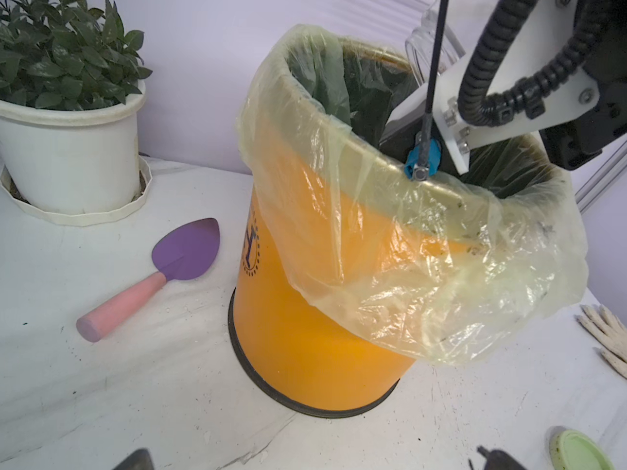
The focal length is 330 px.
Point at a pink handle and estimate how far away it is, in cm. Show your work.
Pixel: (94, 326)
Edge pixels: (81, 334), (166, 279)
Size in pixels = √((166 - 81)² + (334 - 279)²) = 101 px
True size ≈ 10.0 cm
Depth = focal length · true size / size in pixels = 330 · 10.0 / 101 = 32.7 cm
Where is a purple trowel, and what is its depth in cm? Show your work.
Pixel: (184, 252)
Edge pixels: (76, 323), (219, 232)
Size in pixels = √((219 - 76)² + (323 - 232)²) = 169 px
True size ≈ 19.6 cm
Depth = focal length · true size / size in pixels = 330 · 19.6 / 169 = 38.3 cm
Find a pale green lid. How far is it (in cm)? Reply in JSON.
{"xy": [583, 466], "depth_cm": 40.2}
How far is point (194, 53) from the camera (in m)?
0.465
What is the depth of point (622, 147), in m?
0.693
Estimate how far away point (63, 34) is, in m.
0.298
